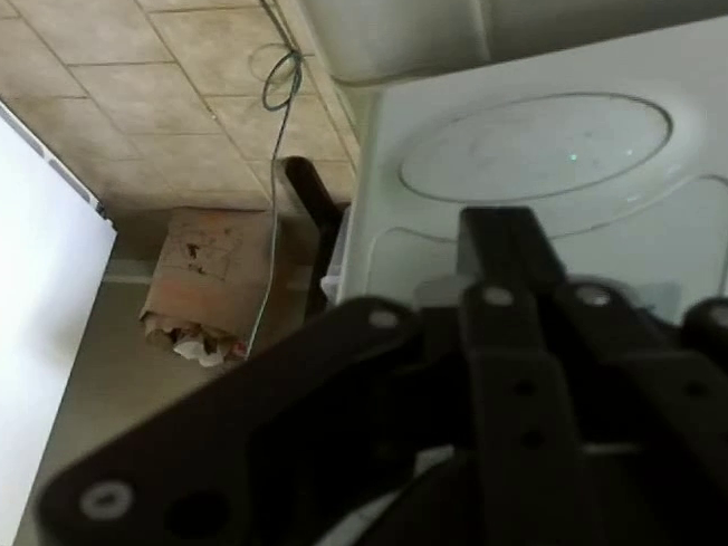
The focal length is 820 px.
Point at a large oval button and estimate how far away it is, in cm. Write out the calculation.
Pixel: (533, 149)
Endpoints: (400, 169), (668, 127)
Apparent size = √((668 − 400)² + (169 − 127)²) = 271 px
Physical size ≈ 6.3 cm
Distance from the camera = focal length × physical size / apparent size = 820 × 6.3 / 271 = 19.1 cm
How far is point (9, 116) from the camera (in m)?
2.26
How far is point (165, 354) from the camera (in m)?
2.72
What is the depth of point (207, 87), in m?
2.04
